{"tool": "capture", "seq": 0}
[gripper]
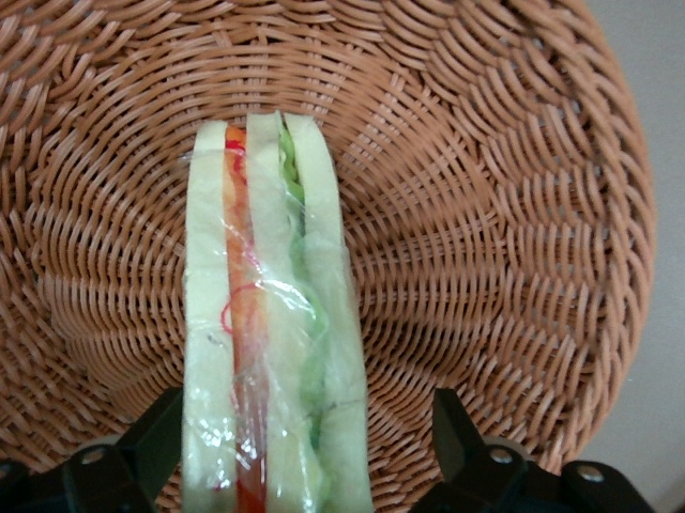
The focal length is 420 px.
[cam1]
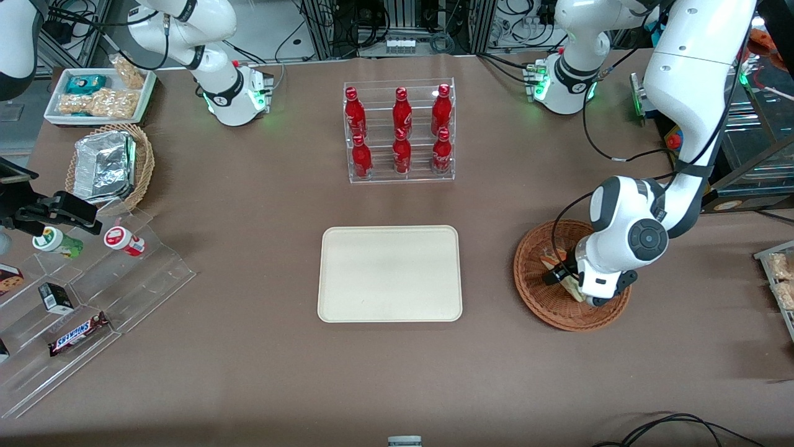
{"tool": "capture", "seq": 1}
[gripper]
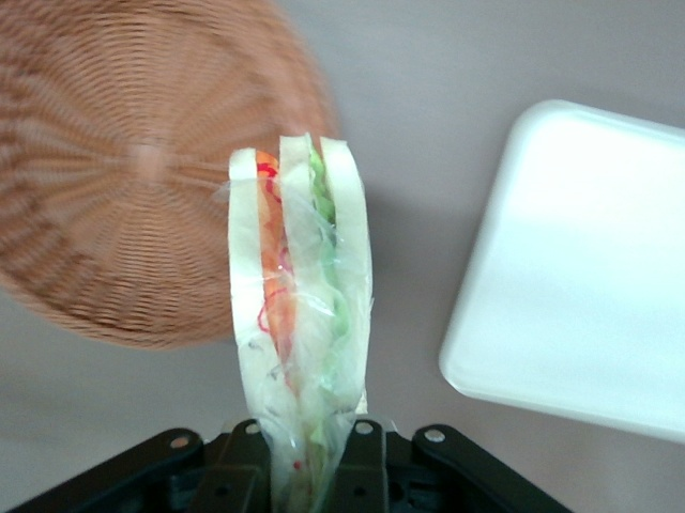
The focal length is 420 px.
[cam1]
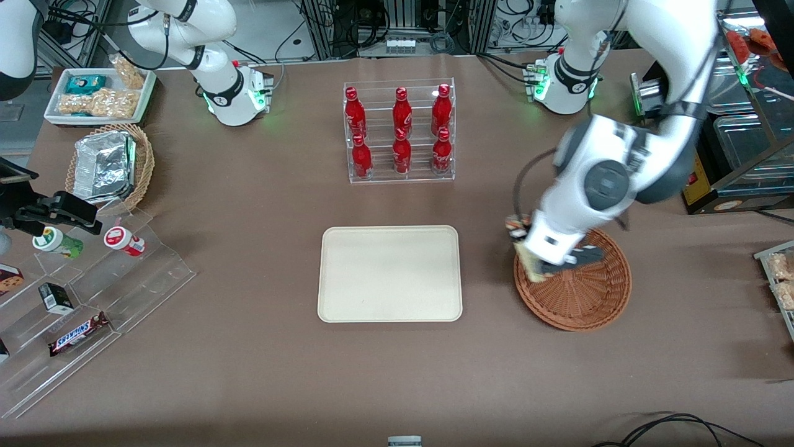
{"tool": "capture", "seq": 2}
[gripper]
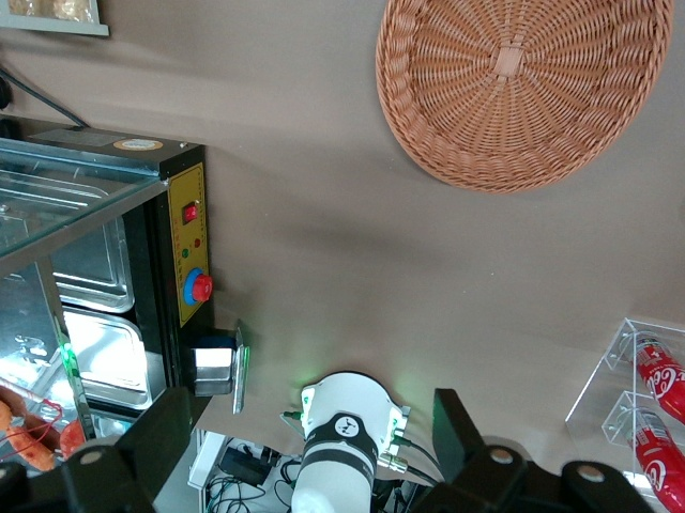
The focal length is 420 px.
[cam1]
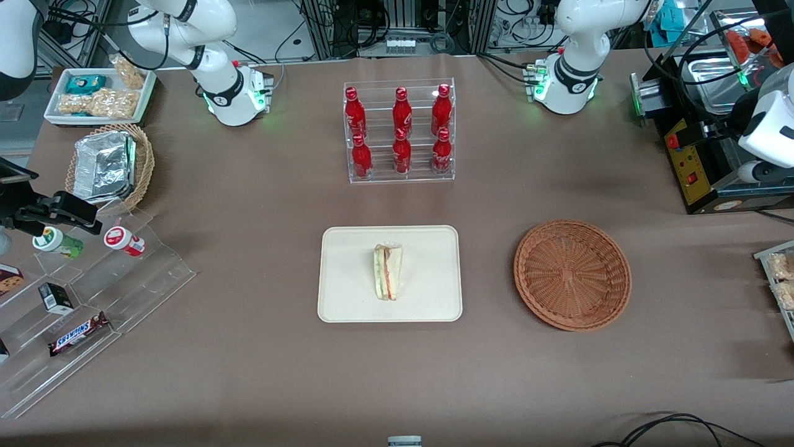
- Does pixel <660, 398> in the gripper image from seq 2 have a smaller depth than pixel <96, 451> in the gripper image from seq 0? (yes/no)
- no
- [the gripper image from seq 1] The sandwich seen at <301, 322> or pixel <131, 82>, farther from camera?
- pixel <131, 82>
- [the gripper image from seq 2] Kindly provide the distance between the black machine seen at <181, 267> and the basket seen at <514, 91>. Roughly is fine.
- 493 millimetres
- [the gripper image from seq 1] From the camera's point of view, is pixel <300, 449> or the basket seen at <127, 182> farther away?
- the basket seen at <127, 182>
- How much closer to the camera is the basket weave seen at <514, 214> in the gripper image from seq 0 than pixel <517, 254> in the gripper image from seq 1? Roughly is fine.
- 179 millimetres
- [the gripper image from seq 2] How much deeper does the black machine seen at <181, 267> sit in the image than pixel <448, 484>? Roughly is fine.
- 498 millimetres
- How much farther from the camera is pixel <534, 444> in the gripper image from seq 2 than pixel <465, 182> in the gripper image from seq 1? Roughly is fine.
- 401 millimetres
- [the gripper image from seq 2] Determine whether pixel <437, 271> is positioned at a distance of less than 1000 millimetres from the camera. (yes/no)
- yes
